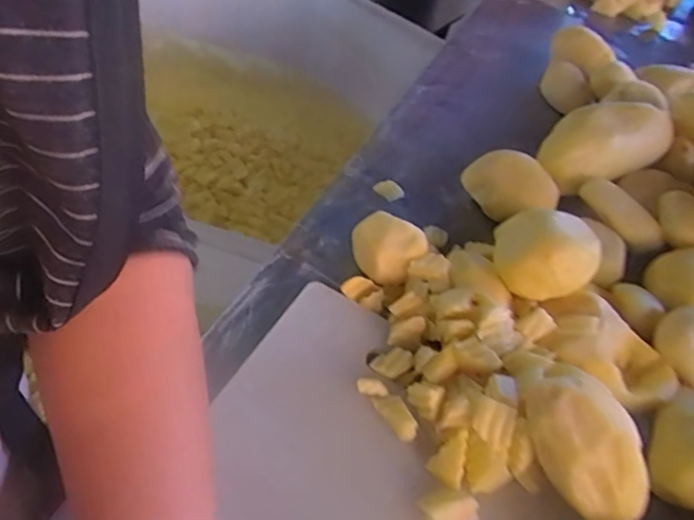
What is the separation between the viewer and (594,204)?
1.712ft

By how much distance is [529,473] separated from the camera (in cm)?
36.6

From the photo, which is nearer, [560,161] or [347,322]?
[347,322]

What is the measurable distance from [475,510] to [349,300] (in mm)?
172

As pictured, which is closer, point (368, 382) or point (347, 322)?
point (368, 382)

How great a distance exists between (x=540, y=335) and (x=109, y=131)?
0.333 m

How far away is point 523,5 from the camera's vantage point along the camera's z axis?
87.7cm

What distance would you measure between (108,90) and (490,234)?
1.298ft

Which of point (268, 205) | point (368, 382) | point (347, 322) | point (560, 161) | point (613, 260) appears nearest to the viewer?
point (368, 382)

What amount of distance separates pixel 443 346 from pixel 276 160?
762mm

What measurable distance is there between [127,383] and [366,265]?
25.0 centimetres

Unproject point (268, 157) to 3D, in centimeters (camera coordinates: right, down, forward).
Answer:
(-15.3, -19.7, 109.1)

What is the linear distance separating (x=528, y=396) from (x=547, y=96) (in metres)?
0.475

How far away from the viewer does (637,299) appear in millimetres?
455

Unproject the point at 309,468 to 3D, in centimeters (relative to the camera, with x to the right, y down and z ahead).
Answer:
(-2.4, 12.9, 35.0)

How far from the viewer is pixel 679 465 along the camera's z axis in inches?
14.64

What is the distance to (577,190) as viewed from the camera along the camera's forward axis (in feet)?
1.733

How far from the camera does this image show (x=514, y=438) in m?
0.357

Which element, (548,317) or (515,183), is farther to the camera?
(515,183)

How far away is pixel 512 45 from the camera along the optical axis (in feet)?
2.559

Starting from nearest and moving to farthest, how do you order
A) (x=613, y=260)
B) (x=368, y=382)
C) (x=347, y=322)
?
(x=368, y=382) < (x=347, y=322) < (x=613, y=260)

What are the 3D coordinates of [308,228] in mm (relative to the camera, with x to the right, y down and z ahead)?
(-34, -28, 495)

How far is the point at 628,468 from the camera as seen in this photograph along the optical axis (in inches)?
13.43
